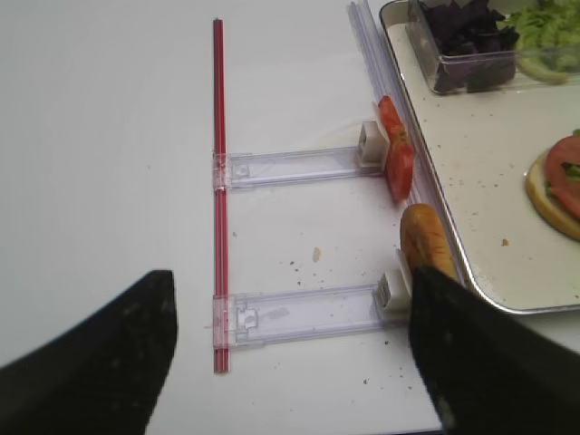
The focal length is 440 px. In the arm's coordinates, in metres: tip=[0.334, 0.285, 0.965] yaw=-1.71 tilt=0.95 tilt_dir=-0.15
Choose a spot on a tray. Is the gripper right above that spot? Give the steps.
Tray: at (517, 262)
Going straight down, the gripper lands at: (285, 411)
Offset right in the image ≈ 0.181 m
Offset up in the image ≈ 0.104 m
Image right, in the arm's axes = (cos(yaw), sin(yaw)) = (cos(-1.71), sin(-1.71)) = (-0.139, -0.990)
Image up, in the arm's axes = (-sin(yaw), cos(yaw)) = (0.990, -0.139)
Move = offset right × image right + offset up × image up = 0.181 × (-0.139, -0.990) + 0.104 × (0.990, -0.139) = (0.078, -0.194) m
Goal = tip + move = (0.334, 0.285) + (0.078, -0.194) = (0.412, 0.091) m
Length of the move = √(0.078² + (-0.194)²) = 0.209 m
Lined up (within 0.02 m)? 0.209 ≥ 0.02, so no
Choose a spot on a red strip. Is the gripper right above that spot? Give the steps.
Red strip: at (220, 353)
Going straight down, the gripper lands at: (285, 411)
Offset right in the image ≈ -0.046 m
Offset up in the image ≈ 0.038 m
Image right, in the arm's axes = (cos(yaw), sin(yaw)) = (cos(-1.71), sin(-1.71)) = (-0.139, -0.990)
Image up, in the arm's axes = (-sin(yaw), cos(yaw)) = (0.990, -0.139)
Move = offset right × image right + offset up × image up = -0.046 × (-0.139, -0.990) + 0.038 × (0.990, -0.139) = (0.044, 0.040) m
Goal = tip + move = (0.334, 0.285) + (0.044, 0.040) = (0.378, 0.325) m
Length of the move = √(0.044² + 0.040²) = 0.059 m
Lined up (within 0.02 m)? 0.059 ≥ 0.02, so no
